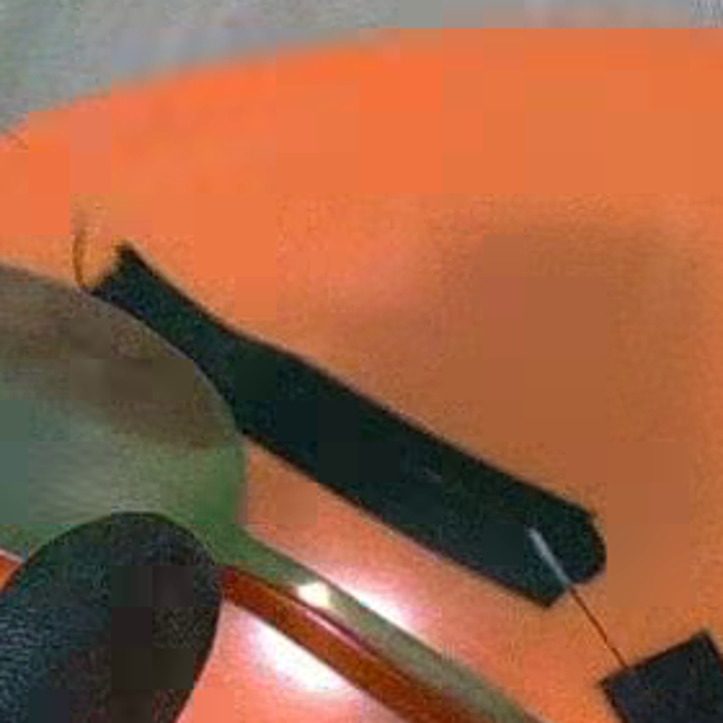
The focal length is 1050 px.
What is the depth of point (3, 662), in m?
0.07
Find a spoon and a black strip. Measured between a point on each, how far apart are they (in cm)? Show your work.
Spoon: at (32, 406), depth ≈ 15.1 cm
Black strip: at (398, 471), depth ≈ 16.1 cm
Difference across the image ≈ 5.3 cm
Depth difference = 16.1 − 15.1 = 1.0 cm
Distance = √(difference across the image² + depth difference²) = √(5.3² + 1.0²) = 5.4 cm
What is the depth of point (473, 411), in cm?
16.7
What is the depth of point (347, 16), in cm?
21.5
